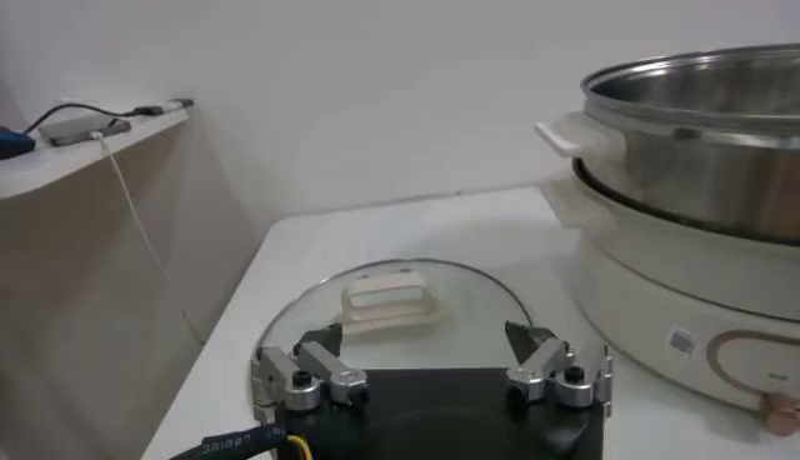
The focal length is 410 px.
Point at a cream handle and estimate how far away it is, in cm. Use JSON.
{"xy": [388, 306], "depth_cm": 41.4}
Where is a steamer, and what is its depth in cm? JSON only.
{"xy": [700, 150], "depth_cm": 24.4}
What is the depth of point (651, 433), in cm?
29.9
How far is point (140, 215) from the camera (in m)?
0.735
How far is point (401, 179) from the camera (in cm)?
71.1
